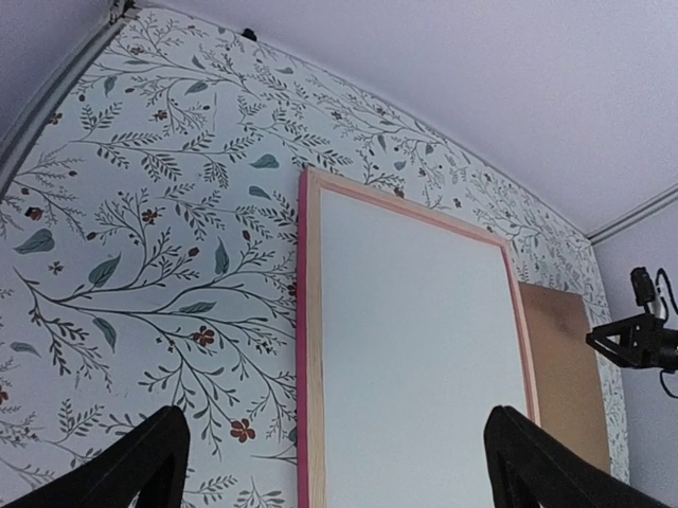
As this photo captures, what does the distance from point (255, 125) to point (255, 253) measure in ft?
0.490

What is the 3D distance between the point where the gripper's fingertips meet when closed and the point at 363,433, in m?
0.218

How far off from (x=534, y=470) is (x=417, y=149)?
0.491 m

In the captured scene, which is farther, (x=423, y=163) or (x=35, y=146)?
(x=423, y=163)

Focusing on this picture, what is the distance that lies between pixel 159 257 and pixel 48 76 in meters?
0.267

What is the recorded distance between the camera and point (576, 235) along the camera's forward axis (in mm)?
768

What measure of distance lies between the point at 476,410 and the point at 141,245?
37.6 cm

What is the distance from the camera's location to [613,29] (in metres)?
0.369

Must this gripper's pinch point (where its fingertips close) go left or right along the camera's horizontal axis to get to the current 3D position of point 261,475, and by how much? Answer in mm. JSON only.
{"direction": "left", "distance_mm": 55}

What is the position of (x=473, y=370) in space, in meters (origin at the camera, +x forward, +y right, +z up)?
(0.381, 0.158, -0.141)

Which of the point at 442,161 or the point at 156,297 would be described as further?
the point at 442,161

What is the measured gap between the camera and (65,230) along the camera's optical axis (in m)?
0.223

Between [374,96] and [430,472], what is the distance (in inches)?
19.55

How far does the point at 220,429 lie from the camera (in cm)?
22.9

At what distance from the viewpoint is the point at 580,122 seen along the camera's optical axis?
0.537m

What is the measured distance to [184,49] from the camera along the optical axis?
0.358 meters

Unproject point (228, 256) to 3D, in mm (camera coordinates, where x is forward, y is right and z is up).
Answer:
(289, -89, -6)

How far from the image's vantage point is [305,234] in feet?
1.049

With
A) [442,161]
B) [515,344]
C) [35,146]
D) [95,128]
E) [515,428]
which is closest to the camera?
[515,428]

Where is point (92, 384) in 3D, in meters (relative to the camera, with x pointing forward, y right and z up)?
(0.195, -0.165, -0.092)

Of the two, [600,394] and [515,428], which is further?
[600,394]

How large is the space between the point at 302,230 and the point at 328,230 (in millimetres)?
36

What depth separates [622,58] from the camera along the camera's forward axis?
40.8cm

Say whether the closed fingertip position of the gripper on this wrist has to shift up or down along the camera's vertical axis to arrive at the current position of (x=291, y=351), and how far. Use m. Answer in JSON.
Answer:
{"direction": "down", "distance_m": 0.032}

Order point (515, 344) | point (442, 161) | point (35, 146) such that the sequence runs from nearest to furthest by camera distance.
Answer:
point (35, 146), point (515, 344), point (442, 161)

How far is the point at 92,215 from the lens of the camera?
0.786 feet

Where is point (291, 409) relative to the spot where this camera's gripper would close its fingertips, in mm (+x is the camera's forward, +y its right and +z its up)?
(169, -35, -73)
